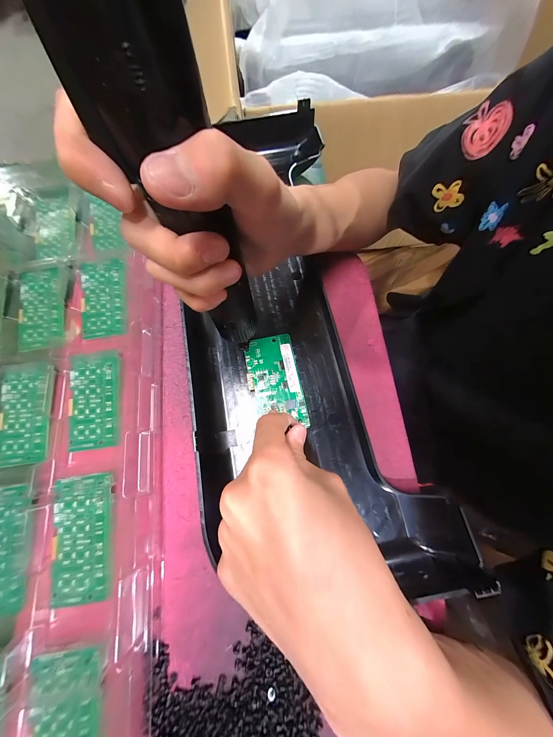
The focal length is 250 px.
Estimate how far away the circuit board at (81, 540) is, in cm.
20.2
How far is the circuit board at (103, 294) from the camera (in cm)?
26.9
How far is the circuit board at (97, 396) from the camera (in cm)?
23.7
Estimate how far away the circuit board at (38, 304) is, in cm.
27.0
